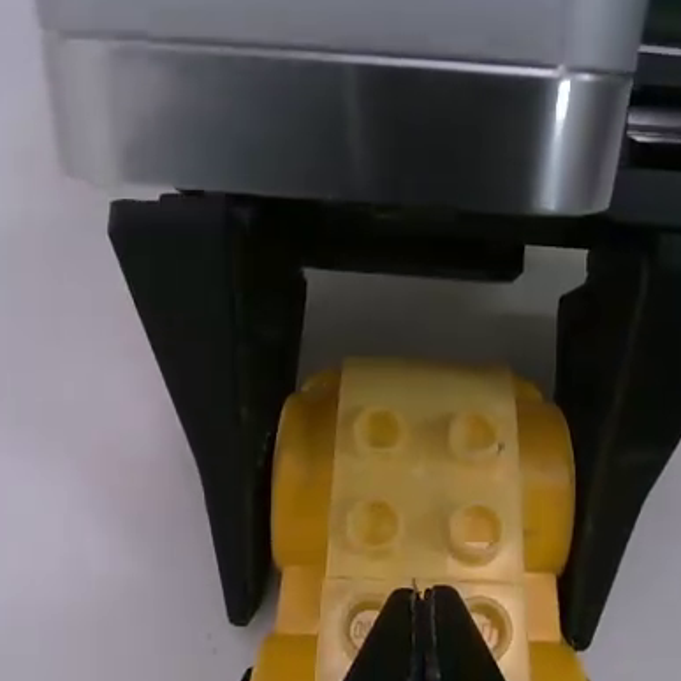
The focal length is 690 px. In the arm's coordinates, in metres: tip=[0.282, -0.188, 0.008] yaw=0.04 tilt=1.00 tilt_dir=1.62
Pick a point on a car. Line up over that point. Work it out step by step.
Car: pixel (423, 481)
Where the gripper would land: (422, 678)
Error right in the picture ≈ 0.001 m
Error up in the picture ≈ 0.026 m
Picture right, in the arm's axes = (cos(yaw), sin(yaw)) = (cos(0.04), sin(0.04)) = (0.999, 0.040)
Picture up, in the arm's axes = (-sin(yaw), cos(yaw)) = (-0.040, 0.999)
Move = error right × picture right + error up × picture up = 0.001 × (0.999, 0.040) + 0.026 × (-0.040, 0.999) = (0.000, 0.026) m
New position = tip + move = (0.282, -0.188) + (0.000, 0.026) = (0.282, -0.162) m
Length of the move = √(0.000² + 0.026²) = 0.026 m
Lined up before moving (within 0.02 m)? 0.026 ≥ 0.02, so no
